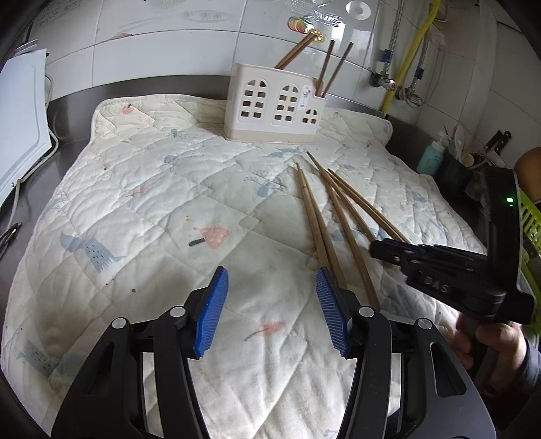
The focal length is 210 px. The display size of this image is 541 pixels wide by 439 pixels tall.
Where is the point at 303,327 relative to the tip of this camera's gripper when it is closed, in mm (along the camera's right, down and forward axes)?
(22, 42, 2)

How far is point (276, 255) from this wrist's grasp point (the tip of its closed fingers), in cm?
4.7

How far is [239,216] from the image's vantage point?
0.205 m

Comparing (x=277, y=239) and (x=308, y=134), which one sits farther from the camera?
(x=308, y=134)

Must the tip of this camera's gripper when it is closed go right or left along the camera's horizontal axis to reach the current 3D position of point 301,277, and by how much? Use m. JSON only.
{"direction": "right", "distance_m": 0.024}

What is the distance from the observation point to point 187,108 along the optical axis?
355 mm

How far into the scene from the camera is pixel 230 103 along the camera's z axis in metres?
0.318

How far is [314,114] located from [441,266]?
14.26 inches

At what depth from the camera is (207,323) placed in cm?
7.7

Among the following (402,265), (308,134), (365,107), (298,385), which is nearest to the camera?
(298,385)

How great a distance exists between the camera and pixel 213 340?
4.43 inches

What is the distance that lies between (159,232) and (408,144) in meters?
0.794

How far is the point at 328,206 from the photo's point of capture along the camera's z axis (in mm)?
252

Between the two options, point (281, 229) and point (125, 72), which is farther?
point (125, 72)

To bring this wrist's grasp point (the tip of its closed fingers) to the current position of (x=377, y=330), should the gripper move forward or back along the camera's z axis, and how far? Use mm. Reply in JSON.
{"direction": "back", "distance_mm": 69}

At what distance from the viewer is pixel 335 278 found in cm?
16.9

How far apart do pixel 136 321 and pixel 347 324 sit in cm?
12.9

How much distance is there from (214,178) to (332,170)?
0.652 feet

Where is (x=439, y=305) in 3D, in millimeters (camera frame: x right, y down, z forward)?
(180, 94, 157)

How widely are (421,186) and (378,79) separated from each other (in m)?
0.315

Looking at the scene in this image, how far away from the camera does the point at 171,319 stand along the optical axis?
0.068 m

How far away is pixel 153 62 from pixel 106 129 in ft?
0.558

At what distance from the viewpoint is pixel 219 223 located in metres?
0.192

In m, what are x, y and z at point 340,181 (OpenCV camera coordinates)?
(0.101, -0.055, 0.297)

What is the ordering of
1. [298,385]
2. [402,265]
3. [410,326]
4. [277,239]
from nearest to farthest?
1. [410,326]
2. [298,385]
3. [402,265]
4. [277,239]

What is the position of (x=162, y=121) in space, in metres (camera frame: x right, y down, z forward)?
(-0.222, -0.197, 0.346)

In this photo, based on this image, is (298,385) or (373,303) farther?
(373,303)
